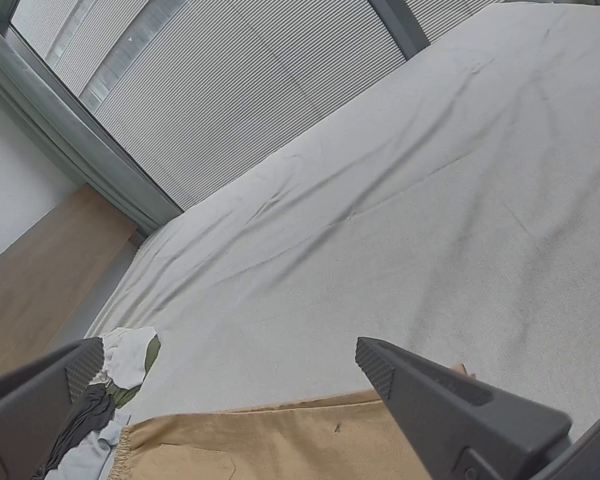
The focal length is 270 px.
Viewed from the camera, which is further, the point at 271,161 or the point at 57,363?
the point at 271,161

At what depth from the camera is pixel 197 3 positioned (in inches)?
32.18

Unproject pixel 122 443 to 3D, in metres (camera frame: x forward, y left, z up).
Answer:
(0.308, 0.241, -0.321)

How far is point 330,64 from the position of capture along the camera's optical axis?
3.331 ft

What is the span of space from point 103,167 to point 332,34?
1.23 metres

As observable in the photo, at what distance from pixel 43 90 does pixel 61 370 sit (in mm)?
1554

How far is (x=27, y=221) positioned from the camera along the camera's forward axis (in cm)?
85.8

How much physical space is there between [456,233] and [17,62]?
1778 mm

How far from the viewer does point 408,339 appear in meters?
0.29

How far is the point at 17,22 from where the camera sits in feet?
2.20

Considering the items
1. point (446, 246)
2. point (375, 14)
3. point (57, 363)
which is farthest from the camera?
point (375, 14)

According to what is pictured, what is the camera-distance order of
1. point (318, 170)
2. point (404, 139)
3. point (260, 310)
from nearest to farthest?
1. point (260, 310)
2. point (404, 139)
3. point (318, 170)

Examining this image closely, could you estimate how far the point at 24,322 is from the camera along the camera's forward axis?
678 mm

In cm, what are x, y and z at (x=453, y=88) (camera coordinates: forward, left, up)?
(55.3, -36.8, 32.6)

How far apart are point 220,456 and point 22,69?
1.68 meters

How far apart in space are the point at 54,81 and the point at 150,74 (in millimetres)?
593

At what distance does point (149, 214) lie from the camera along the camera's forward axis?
50.92 inches

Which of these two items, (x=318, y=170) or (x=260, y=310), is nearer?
(x=260, y=310)

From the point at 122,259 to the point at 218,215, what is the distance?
0.74 m

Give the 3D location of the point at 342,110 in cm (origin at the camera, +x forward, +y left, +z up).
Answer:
(92.5, -16.6, 45.1)

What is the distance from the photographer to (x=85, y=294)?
948 millimetres

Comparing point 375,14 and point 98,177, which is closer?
point 375,14

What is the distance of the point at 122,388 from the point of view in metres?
0.48
